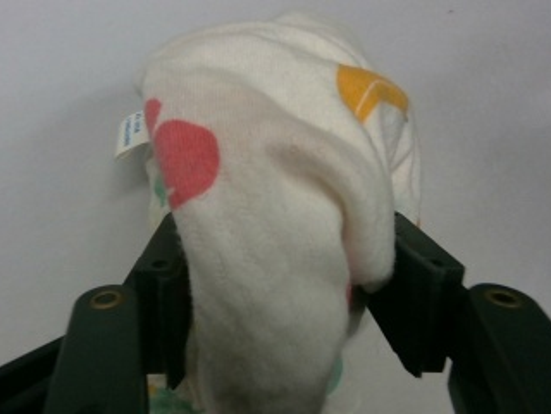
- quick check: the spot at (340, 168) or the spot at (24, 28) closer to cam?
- The spot at (340, 168).
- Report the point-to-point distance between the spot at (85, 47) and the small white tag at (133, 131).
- 6.9 cm.
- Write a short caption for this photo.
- Gripper around a bunched patterned item
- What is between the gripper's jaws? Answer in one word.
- Cloth
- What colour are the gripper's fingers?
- The gripper's fingers are black.
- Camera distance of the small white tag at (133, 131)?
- 13.8 cm.
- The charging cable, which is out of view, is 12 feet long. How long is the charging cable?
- 12 feet
